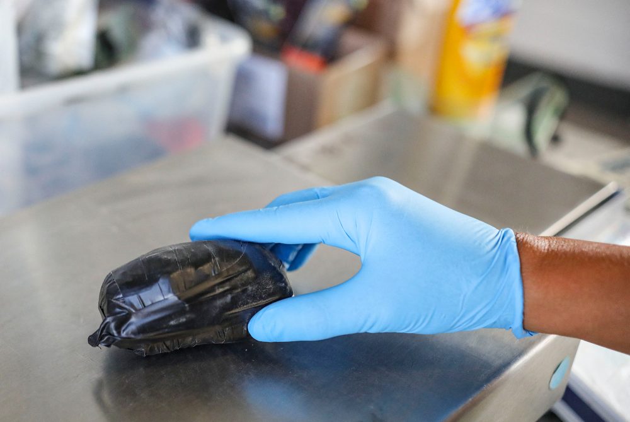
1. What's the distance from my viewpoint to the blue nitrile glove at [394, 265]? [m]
0.477 m
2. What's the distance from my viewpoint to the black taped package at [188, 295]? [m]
0.448 m
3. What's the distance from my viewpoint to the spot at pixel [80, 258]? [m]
0.523 m
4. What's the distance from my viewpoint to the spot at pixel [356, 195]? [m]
0.486 m
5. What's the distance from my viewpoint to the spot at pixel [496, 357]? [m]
0.482 m
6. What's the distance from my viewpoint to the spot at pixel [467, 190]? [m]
0.637 m
